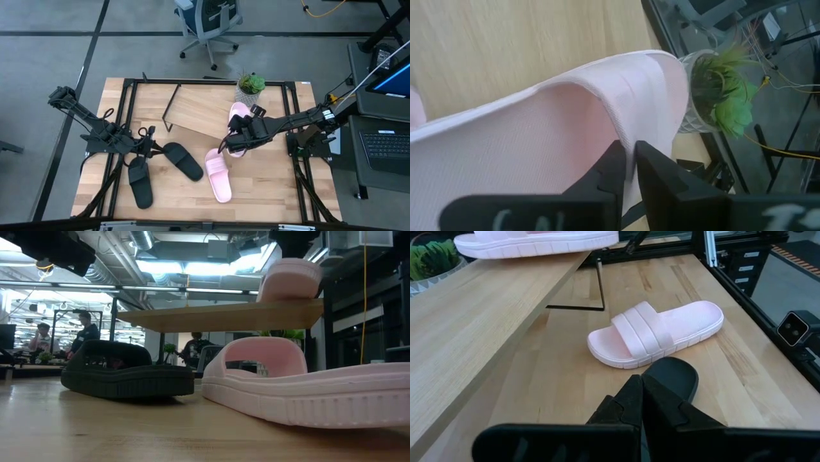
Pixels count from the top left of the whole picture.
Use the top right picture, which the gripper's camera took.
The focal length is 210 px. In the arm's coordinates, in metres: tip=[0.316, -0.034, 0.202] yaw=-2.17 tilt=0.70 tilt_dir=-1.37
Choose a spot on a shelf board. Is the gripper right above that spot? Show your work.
Shelf board: at (506, 38)
Where the gripper would land: (582, 146)
Gap right in the image ≈ -0.061 m
Gap up in the image ≈ 0.077 m
Image right, in the arm's axes = (cos(yaw), sin(yaw)) = (cos(-2.17), sin(-2.17)) = (-0.564, -0.826)
Image up, in the arm's axes = (-sin(yaw), cos(yaw)) = (0.826, -0.564)
Move = gap right · image right + gap up · image up = -0.061 · (-0.564, -0.826) + 0.077 · (0.826, -0.564) = (0.098, 0.007) m
Goal = tip + move = (0.316, -0.034) + (0.098, 0.007) = (0.414, -0.027) m
Length of the move = √(0.098² + 0.007²) = 0.098 m
Lined up (within 0.02 m)? 0.098 ≥ 0.02, so no
